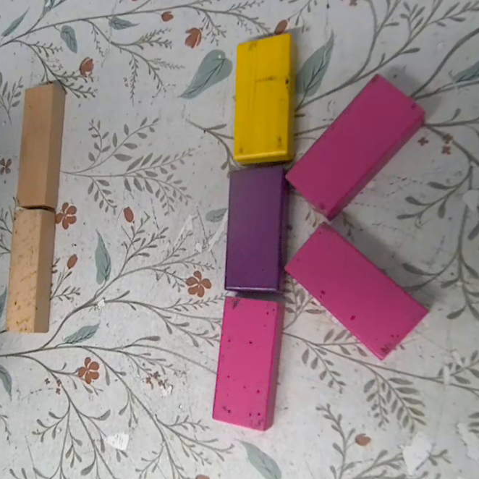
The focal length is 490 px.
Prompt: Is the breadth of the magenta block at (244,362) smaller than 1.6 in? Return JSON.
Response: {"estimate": true}

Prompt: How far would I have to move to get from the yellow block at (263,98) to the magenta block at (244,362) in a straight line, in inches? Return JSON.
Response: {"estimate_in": 5.0}

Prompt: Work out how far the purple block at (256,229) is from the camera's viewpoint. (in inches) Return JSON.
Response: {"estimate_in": 9.8}

